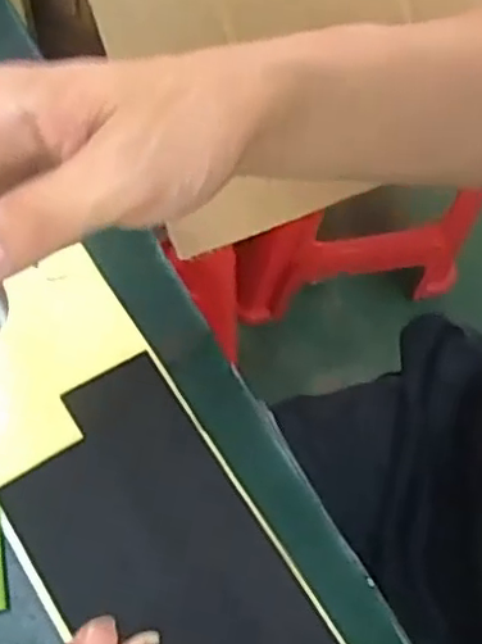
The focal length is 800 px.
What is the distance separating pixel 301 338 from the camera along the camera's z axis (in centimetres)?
130.4

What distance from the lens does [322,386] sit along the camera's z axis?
52.56 inches

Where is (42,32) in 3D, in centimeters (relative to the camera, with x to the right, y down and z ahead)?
(-12.4, -17.9, 50.5)

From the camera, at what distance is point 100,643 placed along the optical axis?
0.255 m

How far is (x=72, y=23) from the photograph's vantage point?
504mm

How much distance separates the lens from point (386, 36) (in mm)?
336

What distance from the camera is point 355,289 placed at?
1.273 m

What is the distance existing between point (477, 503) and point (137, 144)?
12.72 inches

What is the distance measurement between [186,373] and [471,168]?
0.168 meters

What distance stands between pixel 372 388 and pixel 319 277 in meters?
0.668

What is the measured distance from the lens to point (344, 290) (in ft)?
4.175

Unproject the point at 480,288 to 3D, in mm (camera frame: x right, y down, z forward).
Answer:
(396, -52, 1372)

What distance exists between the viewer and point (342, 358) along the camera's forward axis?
132.8 centimetres

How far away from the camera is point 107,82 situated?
259 millimetres

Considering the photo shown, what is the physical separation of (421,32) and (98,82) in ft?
0.505

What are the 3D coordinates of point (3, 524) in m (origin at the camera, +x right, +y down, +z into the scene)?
(-0.110, 0.094, 0.357)
